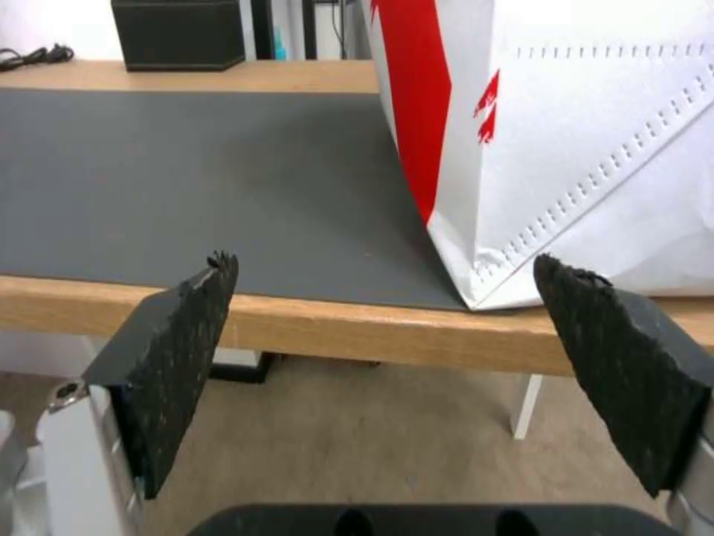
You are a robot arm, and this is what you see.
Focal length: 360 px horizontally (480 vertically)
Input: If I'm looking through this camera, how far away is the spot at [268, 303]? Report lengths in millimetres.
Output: Around 236 millimetres.
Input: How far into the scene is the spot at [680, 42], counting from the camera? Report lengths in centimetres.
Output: Around 16.2 centimetres.
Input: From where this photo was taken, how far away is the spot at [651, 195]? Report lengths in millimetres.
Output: Around 188 millimetres.
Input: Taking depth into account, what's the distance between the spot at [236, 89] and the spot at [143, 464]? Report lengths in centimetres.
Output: Around 59.7 centimetres.
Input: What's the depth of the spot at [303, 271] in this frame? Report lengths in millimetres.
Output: Around 256 millimetres.
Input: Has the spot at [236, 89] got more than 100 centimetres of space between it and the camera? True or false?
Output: False.
